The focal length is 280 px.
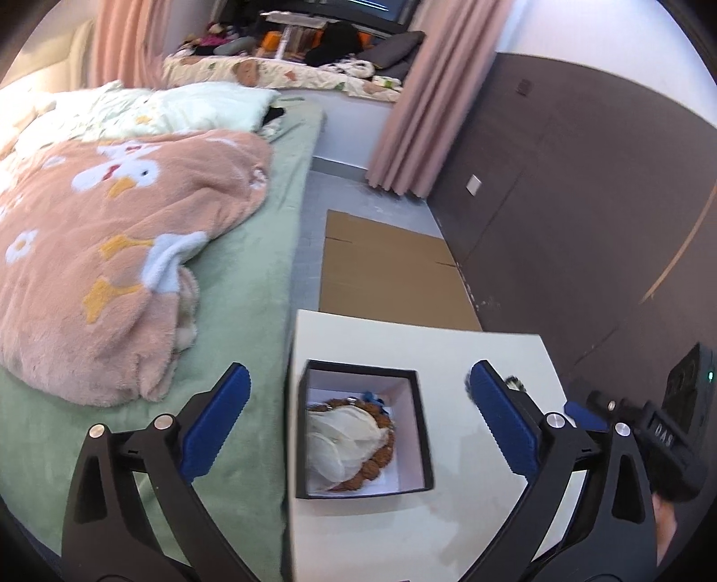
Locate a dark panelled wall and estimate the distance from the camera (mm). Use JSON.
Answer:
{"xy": [583, 202], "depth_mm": 657}

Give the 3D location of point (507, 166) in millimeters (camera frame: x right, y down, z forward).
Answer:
(684, -553, 1043)

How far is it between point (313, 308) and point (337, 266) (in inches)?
9.53

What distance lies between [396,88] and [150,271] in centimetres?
162.7

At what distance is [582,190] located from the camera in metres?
0.659

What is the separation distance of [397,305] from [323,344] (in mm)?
766

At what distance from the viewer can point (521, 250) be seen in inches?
37.10

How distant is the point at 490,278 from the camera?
3.635 ft

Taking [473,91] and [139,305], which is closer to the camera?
[139,305]

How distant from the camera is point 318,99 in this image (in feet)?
4.316

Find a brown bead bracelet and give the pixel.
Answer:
[372,470]

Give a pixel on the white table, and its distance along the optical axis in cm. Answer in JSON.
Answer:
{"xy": [403, 340], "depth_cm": 35.0}

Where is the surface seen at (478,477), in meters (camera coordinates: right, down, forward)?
(0.138, 0.219, 0.239)

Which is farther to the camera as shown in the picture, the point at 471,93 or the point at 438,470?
the point at 471,93

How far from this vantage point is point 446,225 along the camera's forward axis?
60.36 inches

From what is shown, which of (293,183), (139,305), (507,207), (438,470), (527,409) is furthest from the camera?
(507,207)

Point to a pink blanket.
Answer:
[112, 251]

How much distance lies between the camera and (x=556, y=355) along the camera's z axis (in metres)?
0.703

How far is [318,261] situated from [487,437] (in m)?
0.915

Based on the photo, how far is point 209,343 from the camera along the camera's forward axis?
263 millimetres

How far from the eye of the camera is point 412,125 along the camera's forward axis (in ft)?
4.354

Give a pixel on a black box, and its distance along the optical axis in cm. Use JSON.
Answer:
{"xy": [419, 425], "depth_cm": 22.0}

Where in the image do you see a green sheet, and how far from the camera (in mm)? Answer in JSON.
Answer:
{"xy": [251, 314], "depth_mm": 308}
